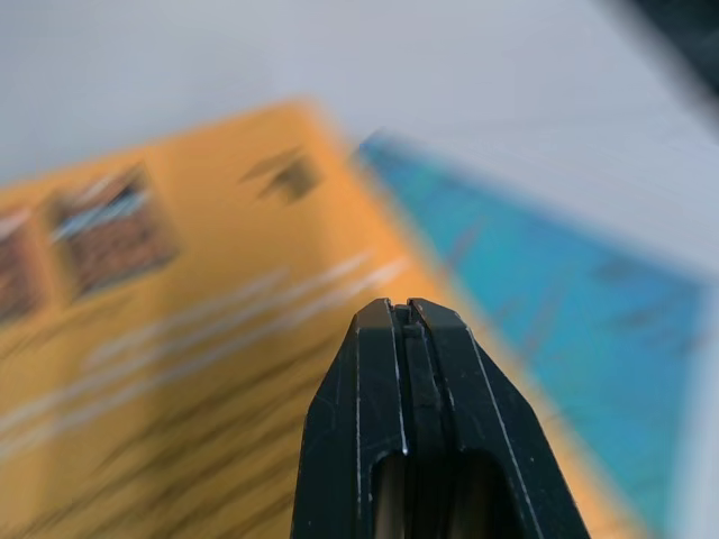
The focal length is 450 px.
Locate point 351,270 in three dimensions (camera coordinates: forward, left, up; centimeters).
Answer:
(12.9, 0.1, 0.0)

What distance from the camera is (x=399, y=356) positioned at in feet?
0.238

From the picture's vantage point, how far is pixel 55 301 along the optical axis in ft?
0.406

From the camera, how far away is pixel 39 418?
4.25 inches

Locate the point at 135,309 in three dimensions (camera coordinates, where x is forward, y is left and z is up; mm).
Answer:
(122, 61, -11)

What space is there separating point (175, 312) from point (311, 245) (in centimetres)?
4.3

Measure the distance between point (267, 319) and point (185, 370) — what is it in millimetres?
24

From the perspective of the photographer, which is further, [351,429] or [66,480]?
[66,480]

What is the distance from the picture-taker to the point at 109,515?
9.7 cm

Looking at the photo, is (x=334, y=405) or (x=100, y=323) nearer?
(x=334, y=405)

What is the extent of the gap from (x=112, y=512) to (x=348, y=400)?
0.072 m

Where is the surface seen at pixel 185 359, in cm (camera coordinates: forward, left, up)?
(11.4, 4.4, -2.4)

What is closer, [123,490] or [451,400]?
[451,400]

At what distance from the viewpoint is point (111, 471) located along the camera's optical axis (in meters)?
0.102

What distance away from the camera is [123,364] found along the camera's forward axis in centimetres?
11.4

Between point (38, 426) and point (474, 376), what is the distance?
10.6 centimetres

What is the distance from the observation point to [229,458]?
10.3 centimetres

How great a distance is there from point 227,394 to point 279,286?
0.032 metres

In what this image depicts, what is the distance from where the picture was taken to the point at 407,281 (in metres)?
0.129

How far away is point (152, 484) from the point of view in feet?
0.330
